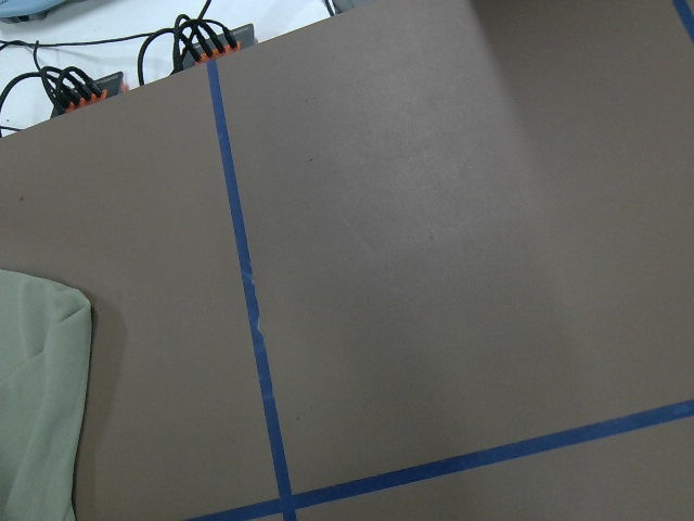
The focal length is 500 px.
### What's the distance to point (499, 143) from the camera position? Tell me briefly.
Roughly 409 millimeters from the viewpoint.

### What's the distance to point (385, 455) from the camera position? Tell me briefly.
Roughly 364 millimeters from the viewpoint.

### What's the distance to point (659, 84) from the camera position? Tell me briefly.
Roughly 395 millimeters from the viewpoint.

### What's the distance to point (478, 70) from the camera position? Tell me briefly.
Roughly 429 millimeters from the viewpoint.

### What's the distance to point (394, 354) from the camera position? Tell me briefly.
Roughly 382 millimeters from the viewpoint.

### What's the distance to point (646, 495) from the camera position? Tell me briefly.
Roughly 326 millimeters from the viewpoint.

